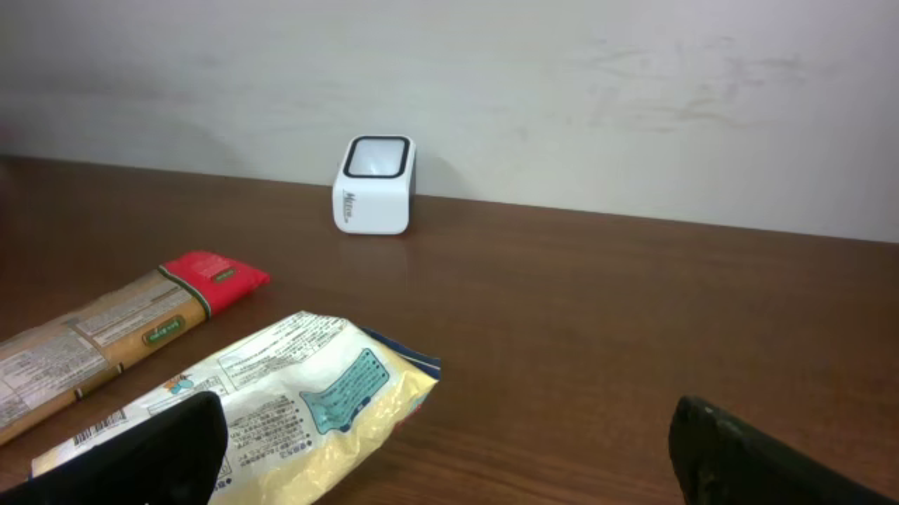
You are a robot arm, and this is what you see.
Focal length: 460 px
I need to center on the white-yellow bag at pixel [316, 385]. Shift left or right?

Going by the photo, left.

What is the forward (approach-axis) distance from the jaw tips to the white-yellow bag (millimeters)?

Estimated 159 millimeters.

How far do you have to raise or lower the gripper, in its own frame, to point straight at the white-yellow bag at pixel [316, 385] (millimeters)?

It's 130 millimeters down in the gripper's frame.

